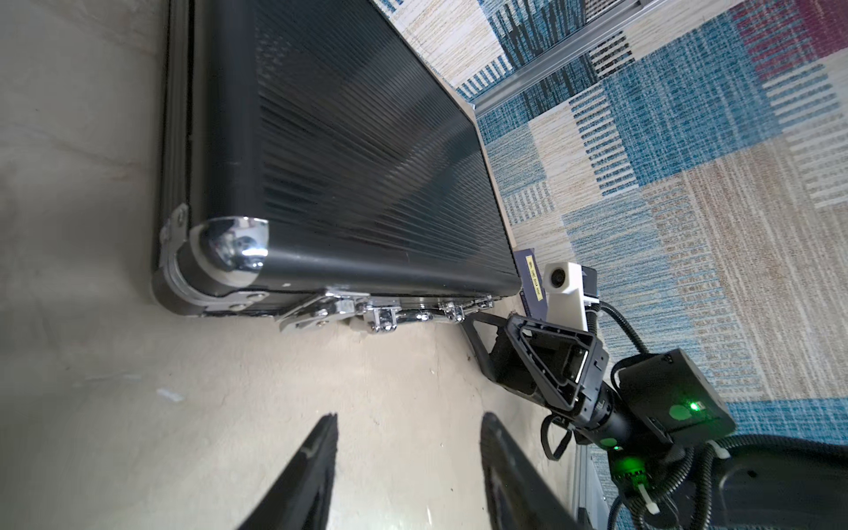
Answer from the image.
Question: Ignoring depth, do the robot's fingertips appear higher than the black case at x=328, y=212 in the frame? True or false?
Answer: False

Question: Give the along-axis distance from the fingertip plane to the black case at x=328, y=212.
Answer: 0.06 metres

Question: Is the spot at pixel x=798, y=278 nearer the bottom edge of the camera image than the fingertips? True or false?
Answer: False

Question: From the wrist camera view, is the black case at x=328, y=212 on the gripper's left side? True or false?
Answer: True

